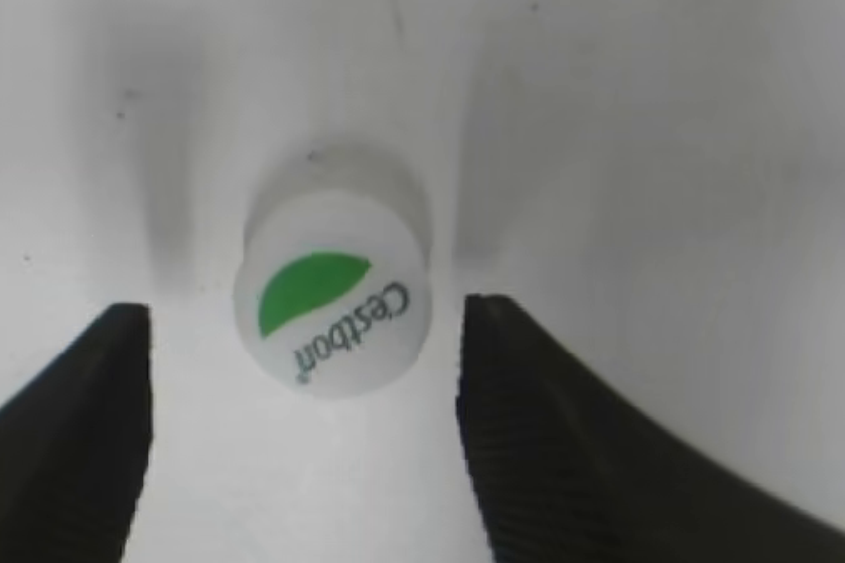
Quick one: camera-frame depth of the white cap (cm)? Roughly 11.8 cm.
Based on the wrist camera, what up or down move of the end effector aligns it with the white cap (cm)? 1.1 cm up.
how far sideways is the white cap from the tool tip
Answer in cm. Close to 0.4 cm to the right.
